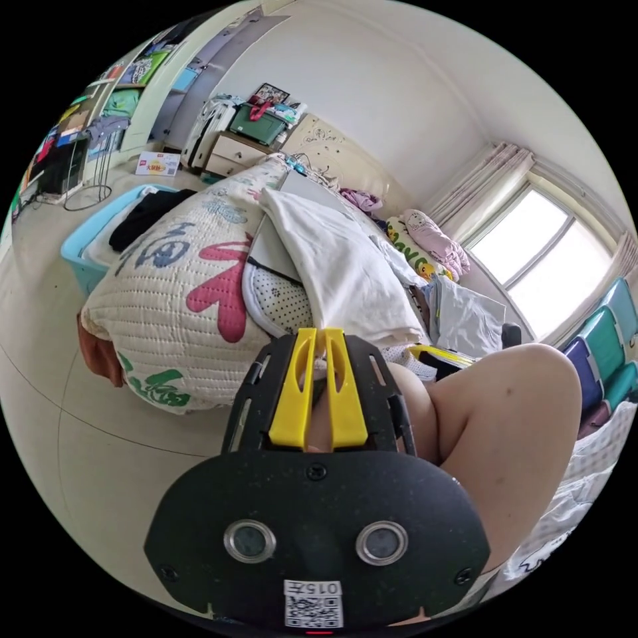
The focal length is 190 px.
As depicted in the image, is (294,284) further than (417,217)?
No

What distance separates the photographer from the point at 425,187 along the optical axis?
6.377 ft

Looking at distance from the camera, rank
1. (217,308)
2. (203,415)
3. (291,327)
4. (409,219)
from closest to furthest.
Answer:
(217,308) → (291,327) → (203,415) → (409,219)

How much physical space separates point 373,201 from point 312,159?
0.864 meters

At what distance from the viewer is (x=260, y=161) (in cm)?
114.9

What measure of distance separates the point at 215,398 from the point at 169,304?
13.3cm

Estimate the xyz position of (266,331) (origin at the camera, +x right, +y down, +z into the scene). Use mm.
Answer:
(-59, 8, 191)

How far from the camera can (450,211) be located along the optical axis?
5.585 ft

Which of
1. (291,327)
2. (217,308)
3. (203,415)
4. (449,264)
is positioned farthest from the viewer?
(449,264)

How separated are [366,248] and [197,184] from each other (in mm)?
1801

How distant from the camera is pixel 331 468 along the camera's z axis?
4.6 centimetres

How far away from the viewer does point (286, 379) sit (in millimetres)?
84

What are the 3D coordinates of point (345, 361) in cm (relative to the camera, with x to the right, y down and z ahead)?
(1.2, 1.9, 9.4)

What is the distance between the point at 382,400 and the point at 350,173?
8.129 ft

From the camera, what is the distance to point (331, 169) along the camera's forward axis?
65.97 inches

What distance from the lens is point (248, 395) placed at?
0.074 meters

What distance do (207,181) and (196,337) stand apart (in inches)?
75.60

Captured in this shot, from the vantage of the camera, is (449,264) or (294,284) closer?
(294,284)

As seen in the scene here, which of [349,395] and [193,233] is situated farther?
[193,233]

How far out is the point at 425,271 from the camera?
4.430ft

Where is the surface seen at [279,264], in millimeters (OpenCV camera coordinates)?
(-57, -78, 235)

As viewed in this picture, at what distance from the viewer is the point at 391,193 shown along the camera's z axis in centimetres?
200.8

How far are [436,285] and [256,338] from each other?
68.0 cm
